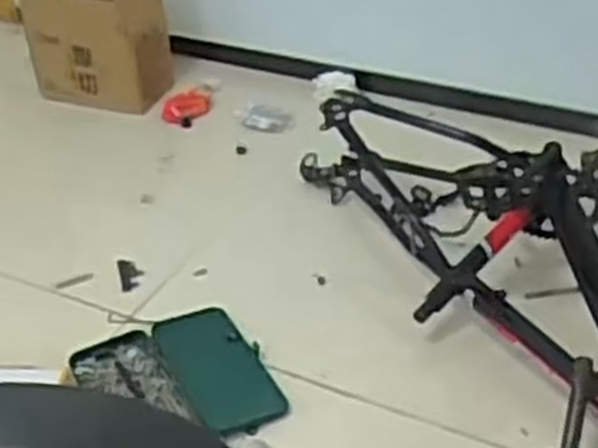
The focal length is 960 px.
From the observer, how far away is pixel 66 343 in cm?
149.5

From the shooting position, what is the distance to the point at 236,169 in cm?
178.8

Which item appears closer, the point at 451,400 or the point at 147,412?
the point at 147,412

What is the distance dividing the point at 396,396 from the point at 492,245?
27.0 centimetres

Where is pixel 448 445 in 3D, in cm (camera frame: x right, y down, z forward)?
(20.2, 29.8, 130.4)

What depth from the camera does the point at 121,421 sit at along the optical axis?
1.449 feet

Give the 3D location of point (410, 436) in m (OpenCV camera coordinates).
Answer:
(0.151, 0.288, 1.316)

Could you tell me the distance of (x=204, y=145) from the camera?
184.4 centimetres

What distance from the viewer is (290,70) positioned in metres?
2.059

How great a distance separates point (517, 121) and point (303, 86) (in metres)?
0.468

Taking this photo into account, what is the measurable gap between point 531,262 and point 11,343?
0.829 metres

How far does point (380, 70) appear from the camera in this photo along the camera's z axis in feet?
6.306

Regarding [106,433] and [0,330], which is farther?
[0,330]

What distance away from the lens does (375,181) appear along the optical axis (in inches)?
66.96

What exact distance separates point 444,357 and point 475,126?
0.468 metres

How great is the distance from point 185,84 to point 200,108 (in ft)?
0.294

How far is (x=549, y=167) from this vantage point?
1458 millimetres

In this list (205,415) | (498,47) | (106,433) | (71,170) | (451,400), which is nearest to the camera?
(106,433)

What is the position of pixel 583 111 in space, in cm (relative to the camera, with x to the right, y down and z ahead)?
(54.7, -21.6, 182.2)

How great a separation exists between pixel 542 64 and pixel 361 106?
1.356ft

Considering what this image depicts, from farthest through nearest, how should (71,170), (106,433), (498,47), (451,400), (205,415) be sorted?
(71,170) > (498,47) > (451,400) > (205,415) > (106,433)

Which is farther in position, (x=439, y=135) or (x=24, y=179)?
(x=24, y=179)

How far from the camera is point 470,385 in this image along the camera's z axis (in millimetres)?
1479
